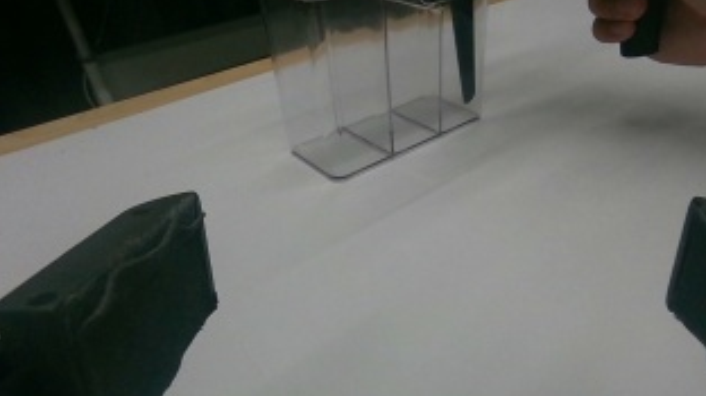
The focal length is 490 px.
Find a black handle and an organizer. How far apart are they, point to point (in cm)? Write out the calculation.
Black handle: at (639, 46), depth ≈ 30.6 cm
Organizer: at (374, 26), depth ≈ 25.9 cm
Difference in the image plane ≈ 16.3 cm
Depth difference = 30.6 − 25.9 = 4.7 cm
Distance = √(difference in the image plane² + depth difference²) = √(16.3² + 4.7²) = 17.0 cm
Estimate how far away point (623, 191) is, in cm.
27.6
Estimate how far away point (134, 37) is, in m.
1.560
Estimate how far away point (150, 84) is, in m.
1.625
